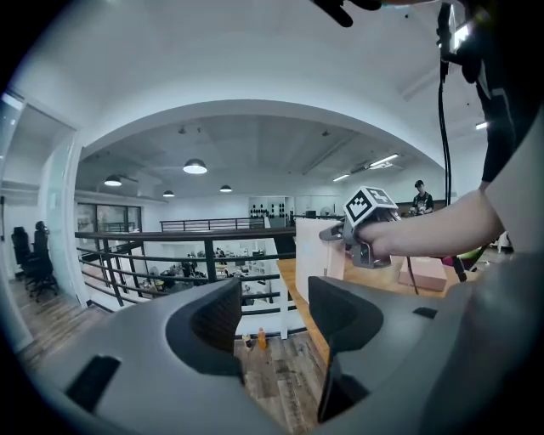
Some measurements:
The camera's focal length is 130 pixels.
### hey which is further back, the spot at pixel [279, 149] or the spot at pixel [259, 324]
The spot at pixel [279, 149] is further.

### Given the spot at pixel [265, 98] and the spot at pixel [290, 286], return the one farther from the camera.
The more distant is the spot at pixel [265, 98].

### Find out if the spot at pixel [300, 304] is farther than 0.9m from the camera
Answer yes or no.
no

